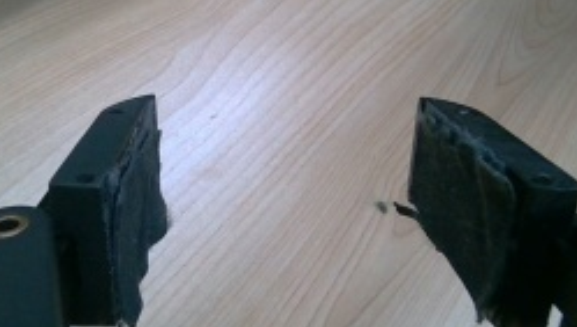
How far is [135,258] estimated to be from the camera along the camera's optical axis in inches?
3.25

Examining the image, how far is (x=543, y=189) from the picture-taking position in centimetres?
7.3

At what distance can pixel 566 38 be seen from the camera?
1.134 ft

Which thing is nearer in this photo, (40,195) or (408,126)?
(40,195)

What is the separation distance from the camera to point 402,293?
219mm

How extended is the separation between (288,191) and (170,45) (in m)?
0.089

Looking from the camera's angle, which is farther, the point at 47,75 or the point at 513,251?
the point at 47,75

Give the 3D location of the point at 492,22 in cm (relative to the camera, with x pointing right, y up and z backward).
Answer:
(12.8, 9.0, -32.7)

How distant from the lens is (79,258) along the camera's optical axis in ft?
0.237

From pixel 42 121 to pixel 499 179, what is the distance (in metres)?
0.177

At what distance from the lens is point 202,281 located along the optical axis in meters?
0.191

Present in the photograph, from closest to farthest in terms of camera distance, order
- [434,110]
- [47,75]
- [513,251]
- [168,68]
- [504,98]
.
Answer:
1. [513,251]
2. [434,110]
3. [47,75]
4. [168,68]
5. [504,98]

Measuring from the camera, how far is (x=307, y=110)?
24.4 cm

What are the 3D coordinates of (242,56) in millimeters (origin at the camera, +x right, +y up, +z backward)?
(-23, 53, -246)

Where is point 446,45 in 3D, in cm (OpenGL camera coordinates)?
(9.1, 7.0, -30.1)

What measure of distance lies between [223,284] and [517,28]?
257 mm

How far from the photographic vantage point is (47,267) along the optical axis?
0.060m

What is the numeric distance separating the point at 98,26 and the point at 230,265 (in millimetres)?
126

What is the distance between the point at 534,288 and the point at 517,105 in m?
0.243

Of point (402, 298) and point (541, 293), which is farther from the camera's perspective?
point (402, 298)

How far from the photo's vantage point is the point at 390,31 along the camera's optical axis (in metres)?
0.291

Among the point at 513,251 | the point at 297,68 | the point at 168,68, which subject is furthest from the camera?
the point at 297,68

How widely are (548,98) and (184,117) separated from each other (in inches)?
8.60
